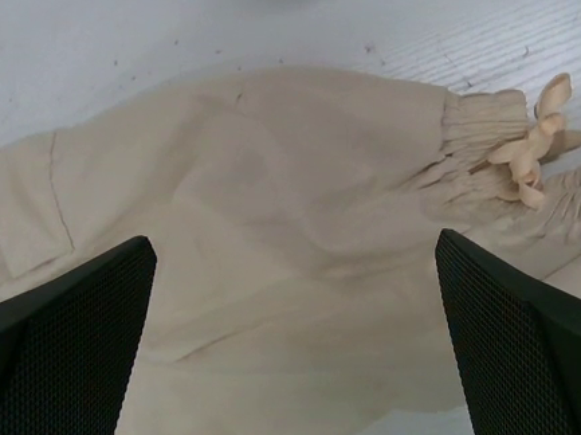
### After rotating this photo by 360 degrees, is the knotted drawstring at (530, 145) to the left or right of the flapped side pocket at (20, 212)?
right

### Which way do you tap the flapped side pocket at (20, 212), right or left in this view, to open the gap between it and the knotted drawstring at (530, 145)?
left

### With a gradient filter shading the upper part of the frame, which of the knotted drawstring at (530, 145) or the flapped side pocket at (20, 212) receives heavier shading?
the knotted drawstring

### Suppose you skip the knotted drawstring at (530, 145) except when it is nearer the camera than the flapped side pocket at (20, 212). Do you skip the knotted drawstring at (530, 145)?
no

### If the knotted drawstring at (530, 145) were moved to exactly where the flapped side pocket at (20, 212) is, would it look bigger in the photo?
no

